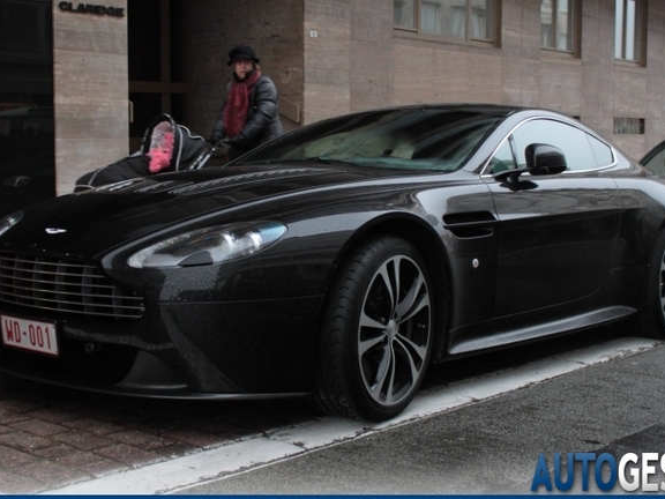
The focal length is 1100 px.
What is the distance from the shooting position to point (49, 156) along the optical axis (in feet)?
36.5

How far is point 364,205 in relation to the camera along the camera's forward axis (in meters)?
4.66

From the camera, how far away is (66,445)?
4.22 meters

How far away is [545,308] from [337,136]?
4.77 feet

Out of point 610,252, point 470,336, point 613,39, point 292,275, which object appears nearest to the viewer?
point 292,275

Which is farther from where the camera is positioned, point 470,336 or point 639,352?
point 639,352

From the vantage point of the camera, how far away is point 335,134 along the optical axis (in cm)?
604

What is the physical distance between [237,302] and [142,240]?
456 mm

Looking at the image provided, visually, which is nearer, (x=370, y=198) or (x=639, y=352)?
(x=370, y=198)

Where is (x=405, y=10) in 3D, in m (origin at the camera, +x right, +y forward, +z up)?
(1.04, 15.57, 3.39)

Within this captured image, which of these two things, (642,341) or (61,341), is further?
(642,341)

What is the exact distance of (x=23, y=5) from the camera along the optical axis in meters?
10.8

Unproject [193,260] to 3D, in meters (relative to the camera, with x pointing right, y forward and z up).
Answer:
(-0.53, 4.16, -0.04)

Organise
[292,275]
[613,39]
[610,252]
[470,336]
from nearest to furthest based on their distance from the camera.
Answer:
[292,275] < [470,336] < [610,252] < [613,39]

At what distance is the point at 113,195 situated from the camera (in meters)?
4.97

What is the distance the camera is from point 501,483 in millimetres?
3867

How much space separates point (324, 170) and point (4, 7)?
6.63 metres

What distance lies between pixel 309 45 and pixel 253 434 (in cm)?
966

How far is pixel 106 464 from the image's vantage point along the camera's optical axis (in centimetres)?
398

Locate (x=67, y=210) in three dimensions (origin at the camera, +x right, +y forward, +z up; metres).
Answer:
(-1.16, 4.81, 0.17)

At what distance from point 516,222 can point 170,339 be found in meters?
2.00

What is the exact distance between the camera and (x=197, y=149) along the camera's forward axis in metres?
7.19

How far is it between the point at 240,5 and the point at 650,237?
8.56 meters
